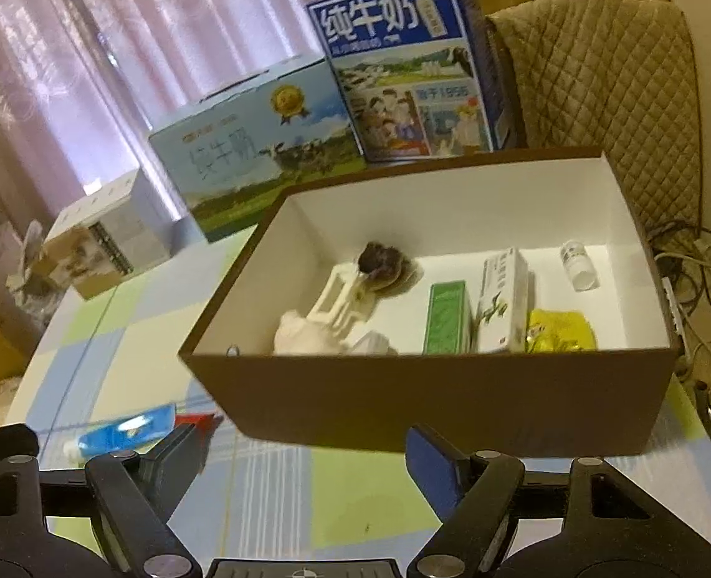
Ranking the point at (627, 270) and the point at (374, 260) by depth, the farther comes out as the point at (374, 260).
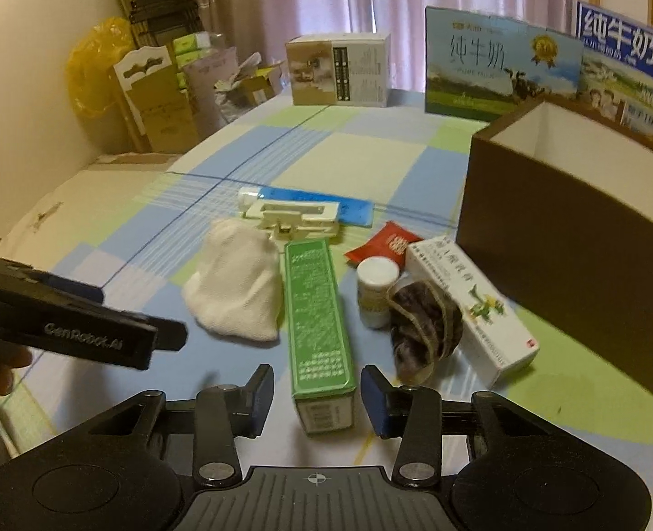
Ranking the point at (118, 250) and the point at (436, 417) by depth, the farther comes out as the point at (118, 250).
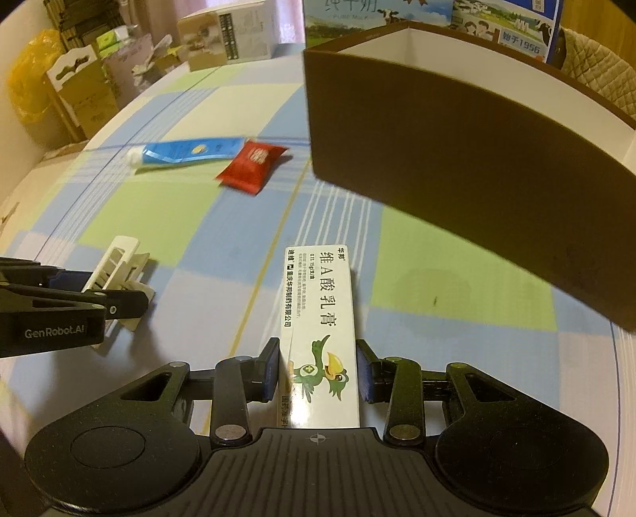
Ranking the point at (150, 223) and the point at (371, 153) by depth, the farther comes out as the point at (150, 223).
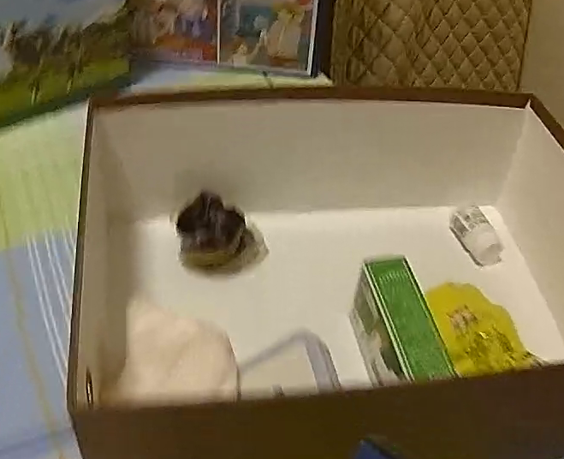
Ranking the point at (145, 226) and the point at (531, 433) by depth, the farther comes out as the point at (145, 226).
